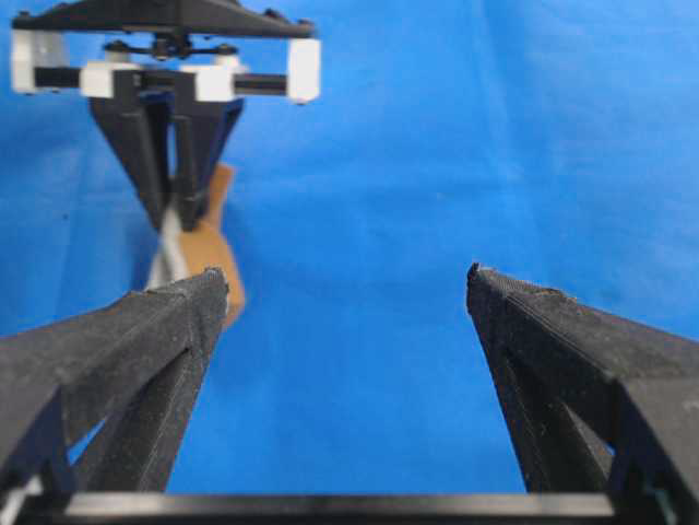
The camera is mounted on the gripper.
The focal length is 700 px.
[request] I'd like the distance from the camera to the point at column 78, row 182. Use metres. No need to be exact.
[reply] Maybe 0.45 metres.
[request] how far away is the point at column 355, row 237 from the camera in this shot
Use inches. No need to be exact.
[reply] 16 inches from the camera.
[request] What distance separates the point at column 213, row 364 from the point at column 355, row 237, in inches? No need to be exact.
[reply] Around 4 inches, point to point.
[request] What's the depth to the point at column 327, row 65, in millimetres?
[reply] About 475 millimetres.
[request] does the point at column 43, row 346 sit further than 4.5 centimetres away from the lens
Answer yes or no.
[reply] yes
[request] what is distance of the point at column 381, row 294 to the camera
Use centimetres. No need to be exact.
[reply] Its depth is about 38 centimetres.
